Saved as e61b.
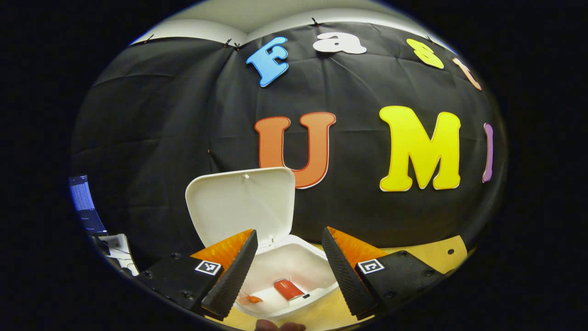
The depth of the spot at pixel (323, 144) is 451 mm.
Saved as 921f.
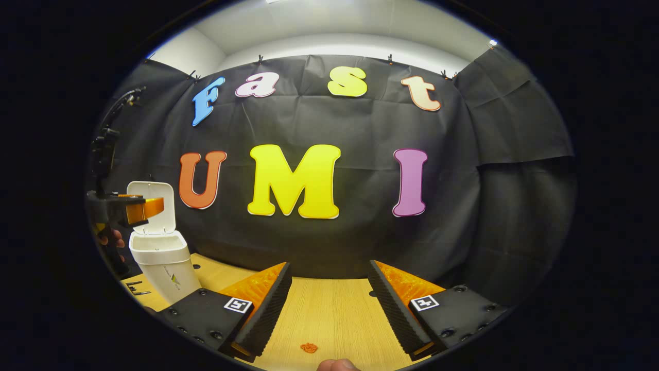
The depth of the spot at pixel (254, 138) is 626 mm.
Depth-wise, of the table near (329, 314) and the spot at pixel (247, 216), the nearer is the table near (329, 314).
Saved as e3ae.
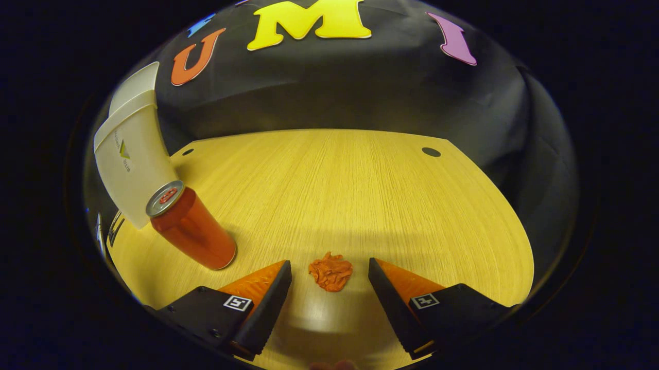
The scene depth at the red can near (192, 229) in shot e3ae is 105 mm.
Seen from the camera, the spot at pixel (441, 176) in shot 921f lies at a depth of 619 mm.
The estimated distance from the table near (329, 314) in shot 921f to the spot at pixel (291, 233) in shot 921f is 387 mm.
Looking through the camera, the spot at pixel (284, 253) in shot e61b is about 265 mm away.
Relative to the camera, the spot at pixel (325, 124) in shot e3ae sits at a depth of 492 mm.
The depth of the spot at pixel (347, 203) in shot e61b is 439 mm.
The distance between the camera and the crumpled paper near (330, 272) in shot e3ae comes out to 151 mm.
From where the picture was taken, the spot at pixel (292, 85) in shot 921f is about 666 mm away.
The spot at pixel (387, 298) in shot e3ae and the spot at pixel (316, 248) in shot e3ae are 114 mm apart.
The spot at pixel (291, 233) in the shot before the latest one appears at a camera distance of 616 mm.
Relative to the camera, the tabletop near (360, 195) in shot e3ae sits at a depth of 260 mm.
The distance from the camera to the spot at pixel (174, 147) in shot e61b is 486 mm.
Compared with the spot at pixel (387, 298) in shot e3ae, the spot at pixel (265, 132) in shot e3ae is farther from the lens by 429 mm.
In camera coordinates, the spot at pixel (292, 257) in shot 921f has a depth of 635 mm.
